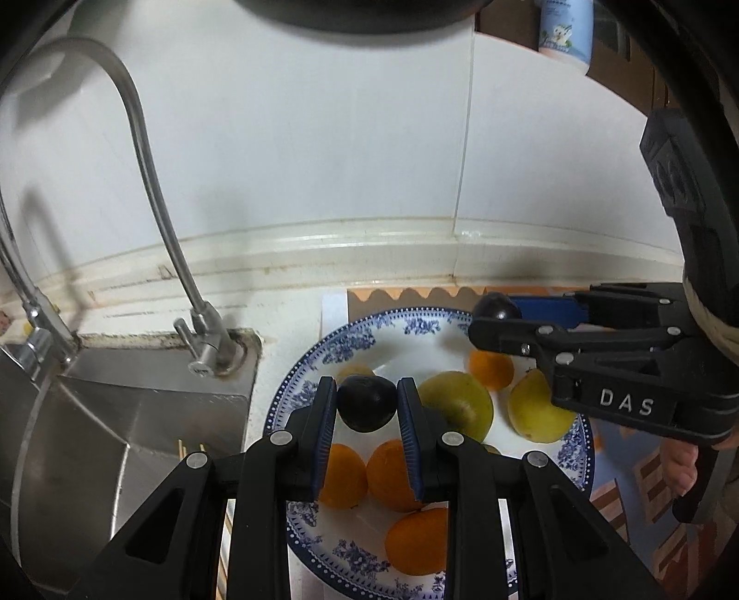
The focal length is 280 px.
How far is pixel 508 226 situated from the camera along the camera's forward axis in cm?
26.0

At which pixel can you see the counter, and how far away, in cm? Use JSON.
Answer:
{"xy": [296, 314], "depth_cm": 24.9}

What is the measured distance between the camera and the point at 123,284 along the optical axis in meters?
0.249

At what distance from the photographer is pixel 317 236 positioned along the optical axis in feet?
0.832

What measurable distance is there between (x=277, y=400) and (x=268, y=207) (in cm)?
16.6

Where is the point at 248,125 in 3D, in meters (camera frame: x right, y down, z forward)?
(-0.095, -0.152, 0.177)

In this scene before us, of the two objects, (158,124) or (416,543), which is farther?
(158,124)

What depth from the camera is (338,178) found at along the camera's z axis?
0.221m

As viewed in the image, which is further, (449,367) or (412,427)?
(449,367)

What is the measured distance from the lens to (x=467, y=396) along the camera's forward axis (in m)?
0.135

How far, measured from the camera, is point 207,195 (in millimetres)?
215

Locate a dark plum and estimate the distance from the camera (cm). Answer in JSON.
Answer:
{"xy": [366, 402], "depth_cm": 11.2}

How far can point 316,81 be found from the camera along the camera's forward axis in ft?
0.522

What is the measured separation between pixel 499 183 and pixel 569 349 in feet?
0.656

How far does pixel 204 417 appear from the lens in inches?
7.46

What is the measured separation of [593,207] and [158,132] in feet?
1.510

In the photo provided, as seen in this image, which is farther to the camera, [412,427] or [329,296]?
[329,296]

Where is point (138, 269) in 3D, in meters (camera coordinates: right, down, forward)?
(-0.258, -0.049, 0.242)

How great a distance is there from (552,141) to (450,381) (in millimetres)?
247

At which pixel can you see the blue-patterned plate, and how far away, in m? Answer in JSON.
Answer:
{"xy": [324, 364], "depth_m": 0.195}
